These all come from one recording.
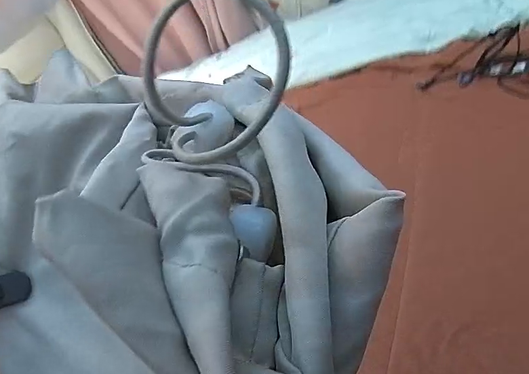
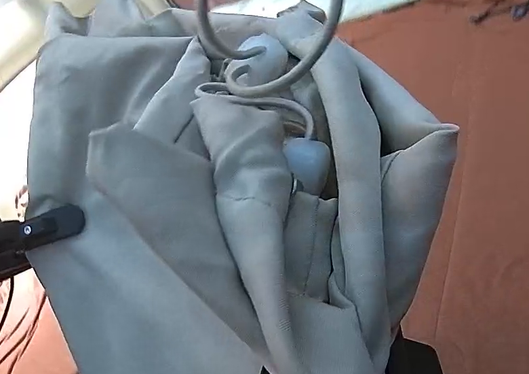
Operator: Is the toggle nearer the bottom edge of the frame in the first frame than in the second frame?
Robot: yes
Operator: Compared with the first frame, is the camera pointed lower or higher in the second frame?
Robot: lower
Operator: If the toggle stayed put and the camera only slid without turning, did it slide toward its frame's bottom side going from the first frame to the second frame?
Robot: yes
